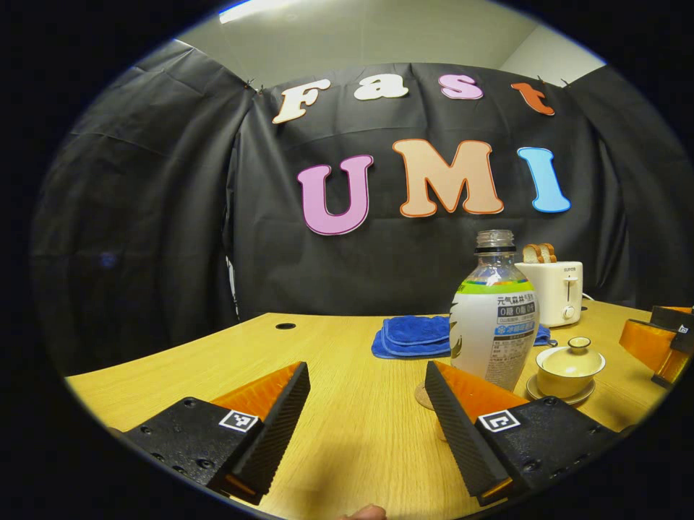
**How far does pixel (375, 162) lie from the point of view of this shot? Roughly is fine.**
70 cm

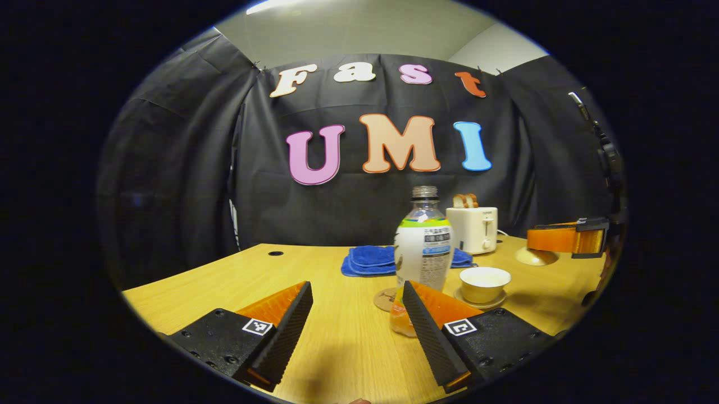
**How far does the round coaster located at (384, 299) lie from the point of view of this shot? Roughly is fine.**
25 cm

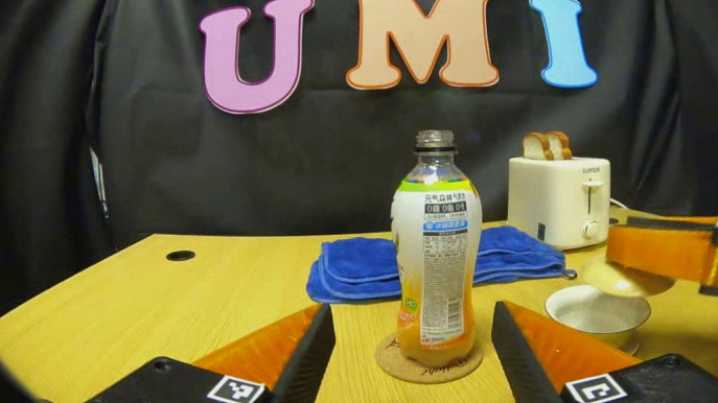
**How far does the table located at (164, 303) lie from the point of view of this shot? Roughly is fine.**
34 cm

